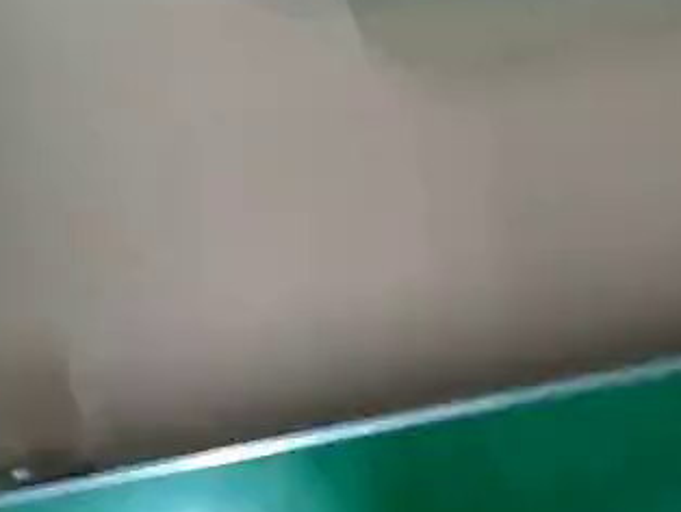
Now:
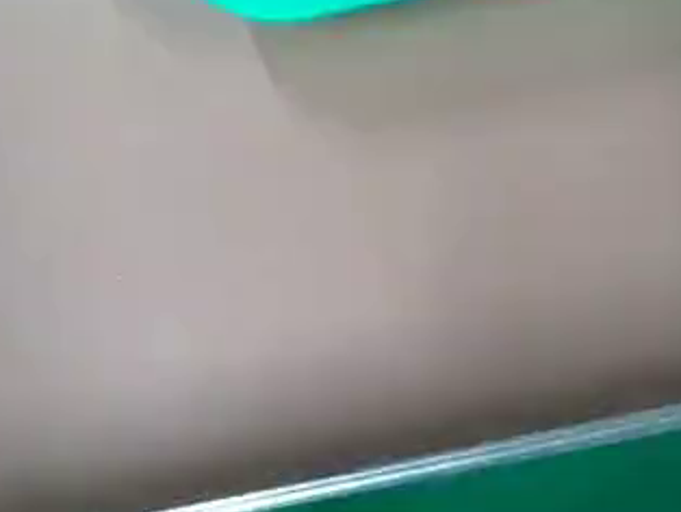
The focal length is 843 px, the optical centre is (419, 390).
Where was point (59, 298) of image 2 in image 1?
[160, 247]
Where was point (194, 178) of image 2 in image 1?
[288, 132]
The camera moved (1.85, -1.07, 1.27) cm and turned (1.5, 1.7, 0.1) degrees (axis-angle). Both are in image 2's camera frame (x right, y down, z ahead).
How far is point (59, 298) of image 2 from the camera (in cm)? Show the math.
Match in image 1: (160, 247)
Lens distortion: small
With the camera's turn undone = (160, 247) rotated by (-1.5, -1.7, -0.1) degrees = (133, 269)
Parallax in x = 133 - 59 = 74 px
Pixels from centre = 133 - 419 = -286 px
Depth = (focal length * move right - pixels from centre * move ahead) / parallax = (843 * 1.85 - (-286) * 1.27) / 74 = (1559.55 - (-363.22)) / 74 = 1922.77 / 74 = 26.0 cm
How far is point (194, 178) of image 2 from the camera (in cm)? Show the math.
Match in image 1: (288, 132)
Lens distortion: small
With the camera's turn undone = (288, 132) rotated by (-1.5, -1.7, -0.1) degrees = (263, 155)
Parallax in x = 263 - 194 = 69 px
Pixels from centre = 263 - 419 = -156 px
Depth = (focal length * move right - pixels from centre * move ahead) / parallax = (843 * 1.85 - (-156) * 1.27) / 69 = (1559.55 - (-198.12)) / 69 = 1757.67 / 69 = 25.5 cm
